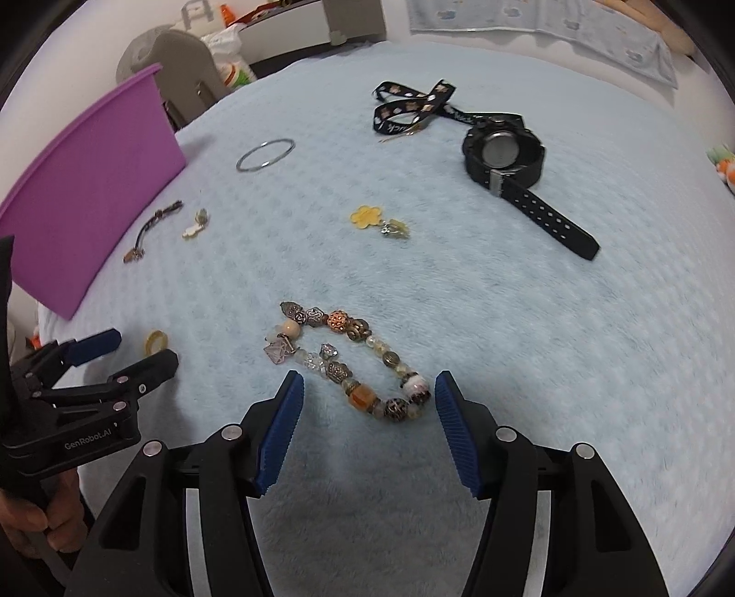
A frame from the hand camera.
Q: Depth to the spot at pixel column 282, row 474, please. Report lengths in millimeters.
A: 109 millimeters
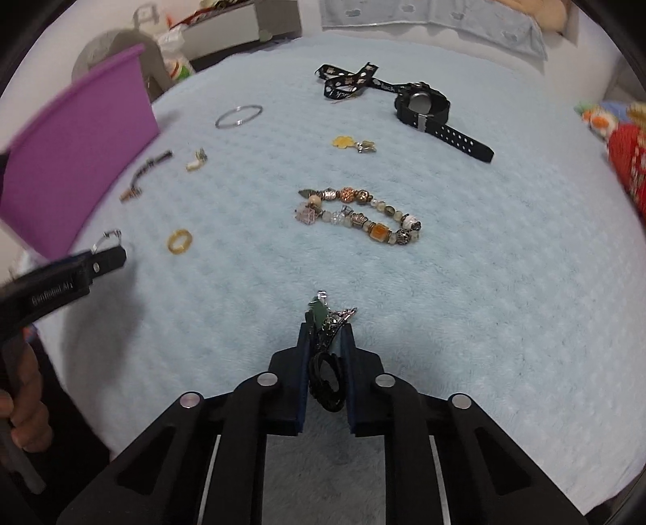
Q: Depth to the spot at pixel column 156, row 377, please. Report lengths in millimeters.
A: 120 millimeters
